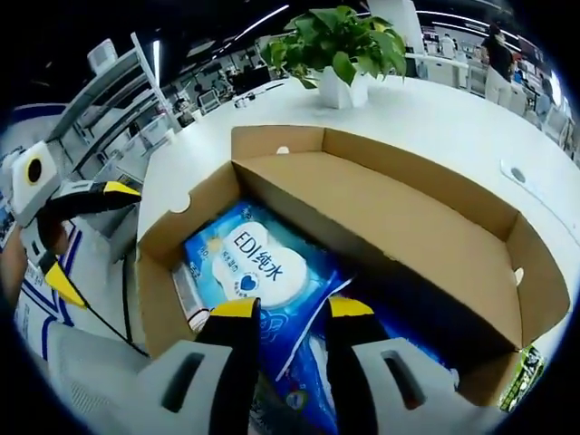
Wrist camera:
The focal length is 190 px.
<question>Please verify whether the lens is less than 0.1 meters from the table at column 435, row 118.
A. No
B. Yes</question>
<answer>A.</answer>
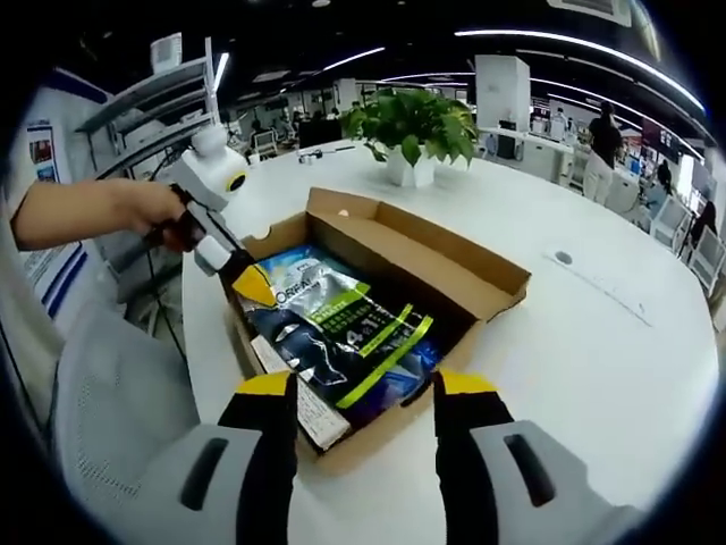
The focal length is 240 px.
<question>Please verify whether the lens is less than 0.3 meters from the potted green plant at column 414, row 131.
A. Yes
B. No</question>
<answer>B.</answer>
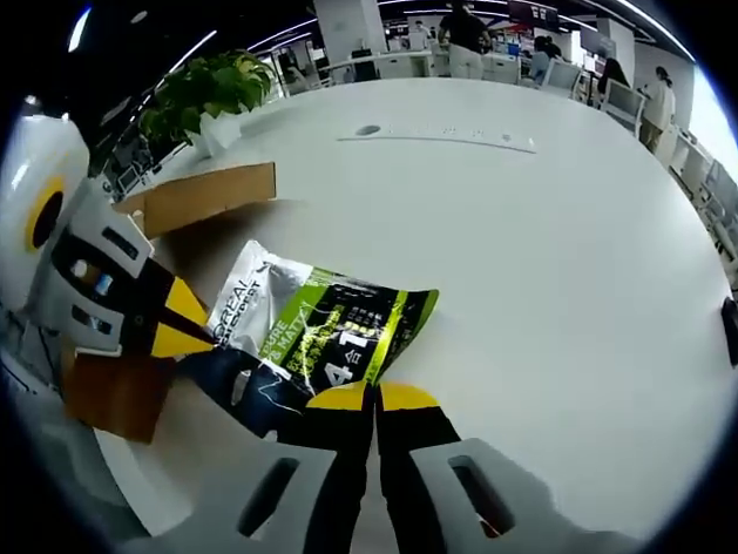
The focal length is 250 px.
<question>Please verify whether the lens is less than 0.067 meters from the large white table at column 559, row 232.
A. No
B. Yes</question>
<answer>A.</answer>
